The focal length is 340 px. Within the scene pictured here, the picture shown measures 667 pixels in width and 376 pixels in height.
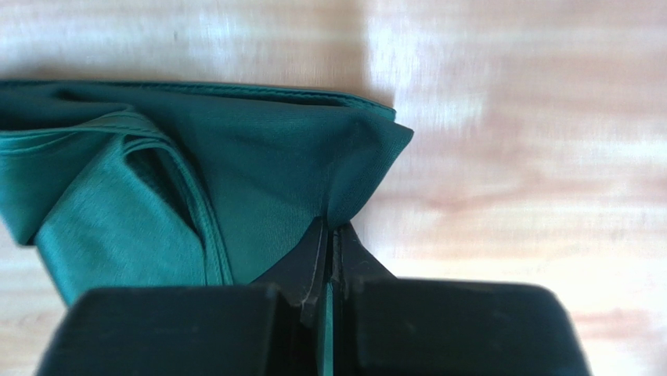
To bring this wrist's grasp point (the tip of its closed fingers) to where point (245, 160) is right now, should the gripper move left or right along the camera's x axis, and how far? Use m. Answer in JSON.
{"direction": "left", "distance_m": 0.034}

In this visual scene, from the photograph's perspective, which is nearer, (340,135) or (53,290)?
(340,135)

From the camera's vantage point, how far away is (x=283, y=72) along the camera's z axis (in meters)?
0.125

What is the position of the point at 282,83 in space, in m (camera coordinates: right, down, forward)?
(-0.018, -0.039, 0.127)

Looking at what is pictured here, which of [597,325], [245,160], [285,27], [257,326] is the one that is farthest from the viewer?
[597,325]

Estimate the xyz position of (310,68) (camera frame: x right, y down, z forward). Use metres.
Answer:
(-0.007, -0.043, 0.125)

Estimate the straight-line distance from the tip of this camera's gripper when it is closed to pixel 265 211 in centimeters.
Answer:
2.9

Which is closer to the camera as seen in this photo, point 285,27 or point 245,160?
point 285,27

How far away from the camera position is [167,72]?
4.90 inches

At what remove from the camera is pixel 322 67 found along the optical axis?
0.408 feet

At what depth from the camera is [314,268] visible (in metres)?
0.088

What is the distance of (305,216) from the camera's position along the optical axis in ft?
0.500

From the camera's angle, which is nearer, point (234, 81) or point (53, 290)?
point (234, 81)

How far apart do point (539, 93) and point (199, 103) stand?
0.131 m

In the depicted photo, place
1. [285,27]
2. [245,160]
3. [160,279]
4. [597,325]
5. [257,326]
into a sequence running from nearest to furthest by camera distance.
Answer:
[257,326] → [285,27] → [245,160] → [160,279] → [597,325]

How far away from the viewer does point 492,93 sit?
13.0 centimetres

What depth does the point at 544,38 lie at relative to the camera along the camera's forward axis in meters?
0.120

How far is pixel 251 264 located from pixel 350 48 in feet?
0.360

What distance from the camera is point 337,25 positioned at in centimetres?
11.7

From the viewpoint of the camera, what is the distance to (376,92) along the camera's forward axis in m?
0.129

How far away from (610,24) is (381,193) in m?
0.103

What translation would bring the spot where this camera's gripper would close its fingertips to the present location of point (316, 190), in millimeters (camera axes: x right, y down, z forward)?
(-5, -15, -4)

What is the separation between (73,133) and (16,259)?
9.8 cm

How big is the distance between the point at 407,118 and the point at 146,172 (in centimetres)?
11.0

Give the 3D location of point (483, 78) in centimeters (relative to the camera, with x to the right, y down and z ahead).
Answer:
(5.8, -4.1, 12.7)

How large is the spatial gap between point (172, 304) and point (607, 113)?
168mm

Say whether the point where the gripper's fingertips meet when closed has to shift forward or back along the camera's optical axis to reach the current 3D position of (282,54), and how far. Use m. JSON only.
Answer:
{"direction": "back", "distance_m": 0.028}
